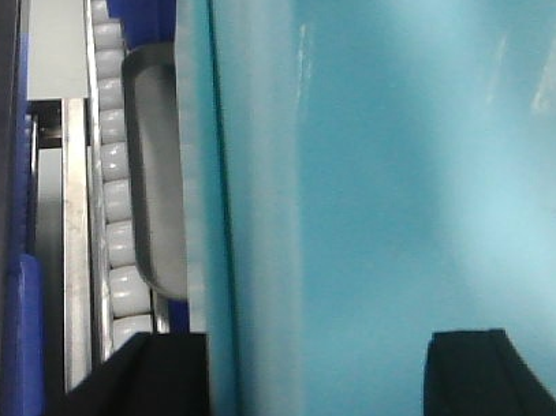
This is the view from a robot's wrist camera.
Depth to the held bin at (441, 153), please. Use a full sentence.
Measured from the camera, the held bin at (441, 153) is 21.2 cm away.
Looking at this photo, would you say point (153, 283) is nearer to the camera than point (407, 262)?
No
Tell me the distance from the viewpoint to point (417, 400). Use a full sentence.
Measured from the camera, point (417, 400) is 20.2 cm away.
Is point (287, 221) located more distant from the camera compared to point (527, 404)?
Yes
